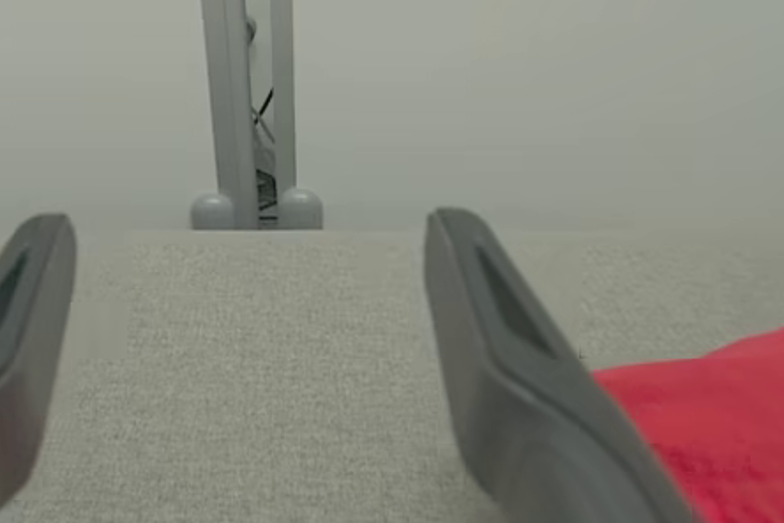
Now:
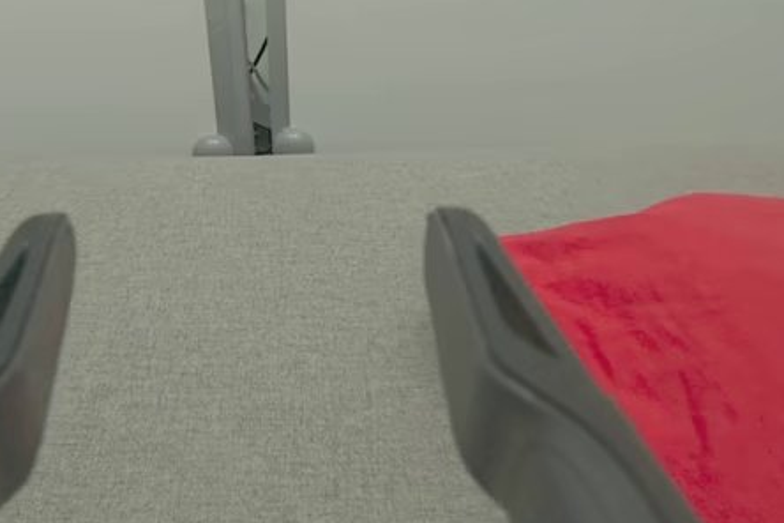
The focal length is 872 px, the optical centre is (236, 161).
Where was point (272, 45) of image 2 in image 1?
[278, 97]
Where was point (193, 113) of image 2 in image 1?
[191, 167]
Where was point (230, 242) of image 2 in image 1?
[219, 349]
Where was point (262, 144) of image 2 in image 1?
[266, 201]
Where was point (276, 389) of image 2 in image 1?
out of view
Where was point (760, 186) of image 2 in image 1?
out of view
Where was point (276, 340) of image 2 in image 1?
[268, 486]
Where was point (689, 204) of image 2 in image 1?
out of view
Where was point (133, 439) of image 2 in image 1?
out of view
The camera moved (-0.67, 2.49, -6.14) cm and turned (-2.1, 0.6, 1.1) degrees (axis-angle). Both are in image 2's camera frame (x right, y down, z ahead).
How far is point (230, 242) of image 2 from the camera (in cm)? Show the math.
In image 1: (219, 349)
Lens distortion: small
Without the rotation = (219, 349) rotated by (2.1, -0.6, -1.1) degrees = (213, 316)
Parallax in y = 316 − 242 = 74 px
Pixels from centre = 316 − 161 = 155 px
Depth = (focal length × move down − pixels from centre × move ahead) / parallax = (872 × 2.49 − 155 × (-6.14)) / 74 = (2171.28 − (-951.7)) / 74 = 3122.98 / 74 = 42.2 cm
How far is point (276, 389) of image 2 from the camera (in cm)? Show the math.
In image 1: out of view, so can't triangulate
Depth by eye ≈ 33.4 cm
